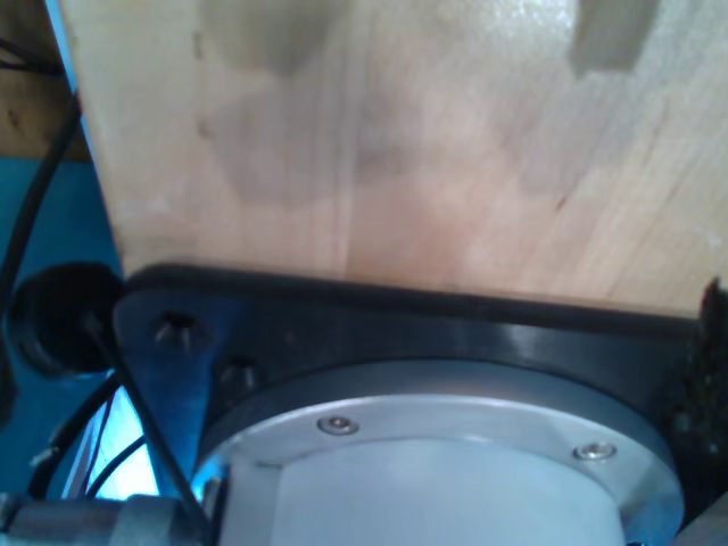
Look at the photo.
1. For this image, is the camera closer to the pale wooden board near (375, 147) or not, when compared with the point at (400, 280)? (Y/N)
Y.
